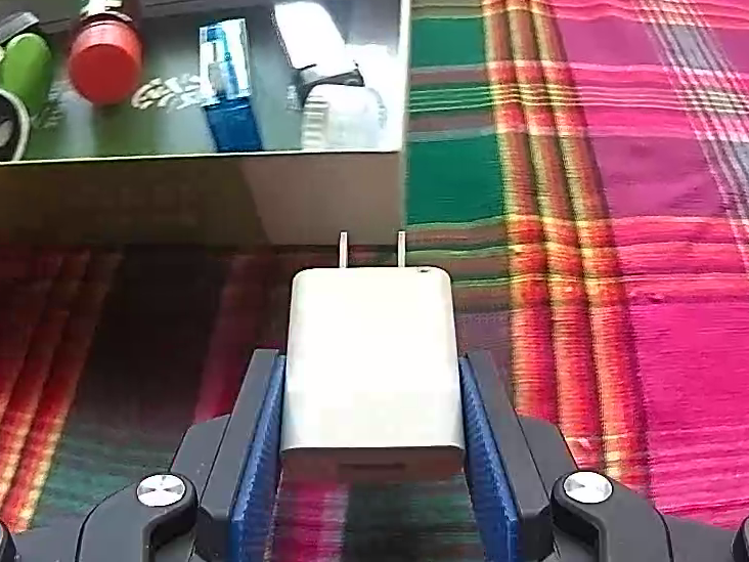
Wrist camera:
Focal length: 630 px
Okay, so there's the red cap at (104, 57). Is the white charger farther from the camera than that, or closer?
closer
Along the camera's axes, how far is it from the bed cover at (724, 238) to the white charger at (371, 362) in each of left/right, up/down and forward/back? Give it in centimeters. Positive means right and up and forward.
[-10.2, -2.0, -4.9]
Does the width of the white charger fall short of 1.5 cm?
No.
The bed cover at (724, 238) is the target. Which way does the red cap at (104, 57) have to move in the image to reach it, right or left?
right
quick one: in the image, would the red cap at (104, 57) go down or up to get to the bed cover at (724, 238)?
down
